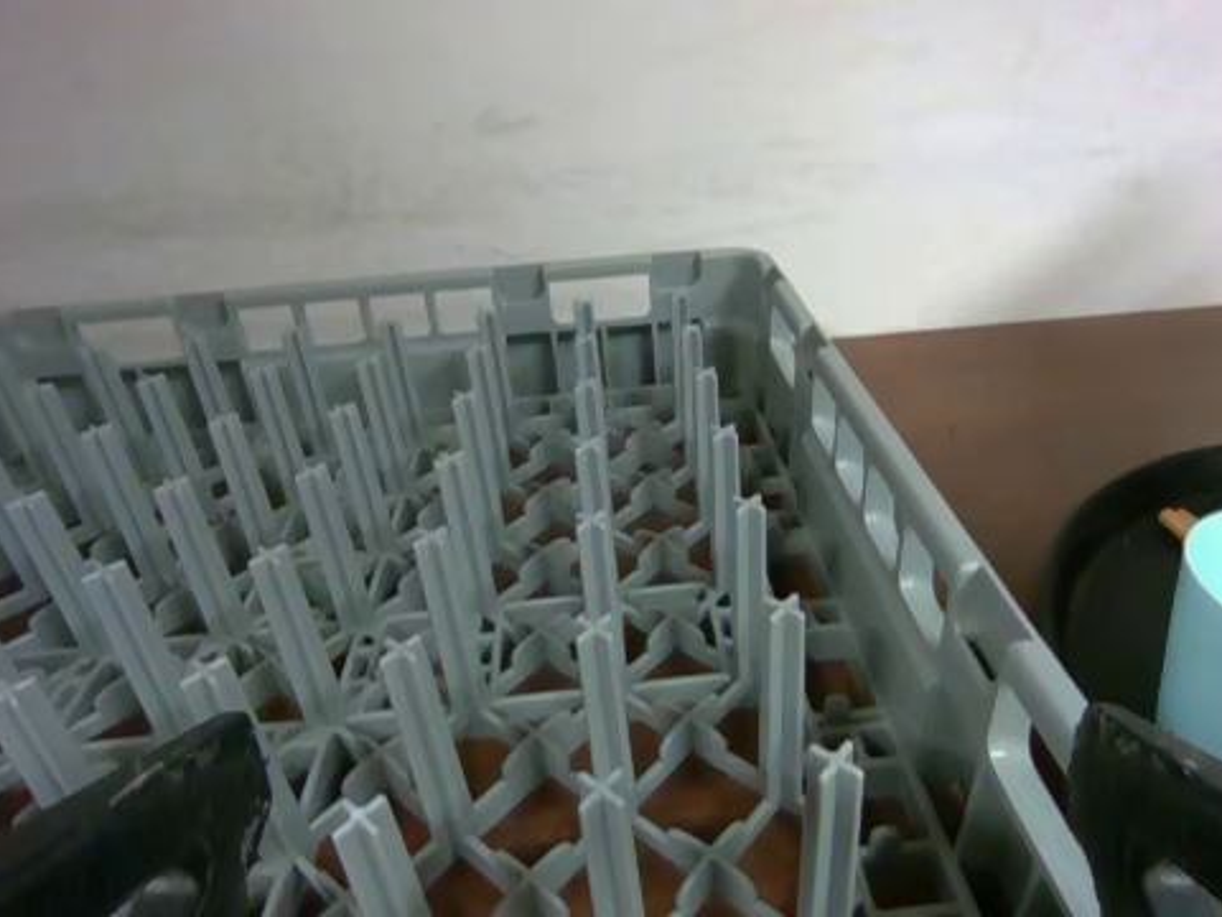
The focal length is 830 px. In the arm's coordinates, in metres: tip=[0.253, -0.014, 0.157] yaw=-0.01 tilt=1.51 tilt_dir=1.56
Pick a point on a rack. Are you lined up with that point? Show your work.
Rack: pixel (495, 587)
Where the gripper would land, going straight down: below the image
Error right in the image ≈ -0.089 m
Error up in the image ≈ 0.235 m
Image right, in the arm's axes = (cos(yaw), sin(yaw)) = (cos(-0.01), sin(-0.01)) = (1.000, -0.010)
Image up, in the arm's axes = (-sin(yaw), cos(yaw)) = (0.010, 1.000)
Move = error right · image right + error up · image up = -0.089 · (1.000, -0.010) + 0.235 · (0.010, 1.000) = (-0.087, 0.236) m
Target = tip + move = (0.253, -0.014) + (-0.087, 0.236) = (0.166, 0.222) m
Length of the move = √((-0.087)² + 0.236²) = 0.252 m
Lined up (within 0.02 m)? 0.252 ≥ 0.02, so no
